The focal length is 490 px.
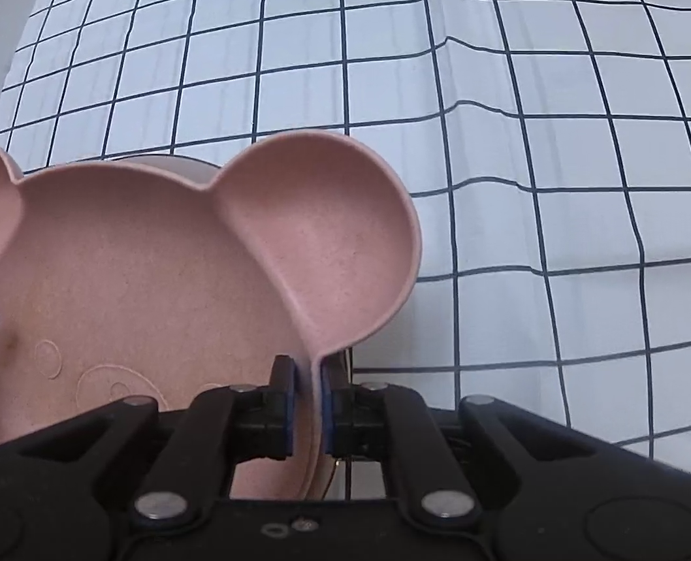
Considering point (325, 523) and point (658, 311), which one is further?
point (658, 311)

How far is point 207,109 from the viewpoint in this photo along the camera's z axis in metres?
0.241

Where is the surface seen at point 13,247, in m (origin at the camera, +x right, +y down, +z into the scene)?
(-0.143, -0.012, 0.174)

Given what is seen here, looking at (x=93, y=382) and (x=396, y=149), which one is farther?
(x=396, y=149)

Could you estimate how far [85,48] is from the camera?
27.0cm

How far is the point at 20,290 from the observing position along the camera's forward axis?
177 millimetres

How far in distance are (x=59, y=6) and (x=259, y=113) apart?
0.226m

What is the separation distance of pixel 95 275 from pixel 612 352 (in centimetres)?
21.8

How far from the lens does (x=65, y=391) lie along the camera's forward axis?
0.180 m

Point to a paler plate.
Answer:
(180, 164)

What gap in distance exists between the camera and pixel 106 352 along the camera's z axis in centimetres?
17.7

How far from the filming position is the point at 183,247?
0.161 m

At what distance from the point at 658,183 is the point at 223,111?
225mm

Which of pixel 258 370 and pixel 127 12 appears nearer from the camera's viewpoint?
pixel 258 370

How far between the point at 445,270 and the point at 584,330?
0.220 ft

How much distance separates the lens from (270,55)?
0.241 meters

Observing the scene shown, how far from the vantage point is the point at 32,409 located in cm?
18.0

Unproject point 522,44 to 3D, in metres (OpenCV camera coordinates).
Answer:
(0.094, -0.120, 0.218)
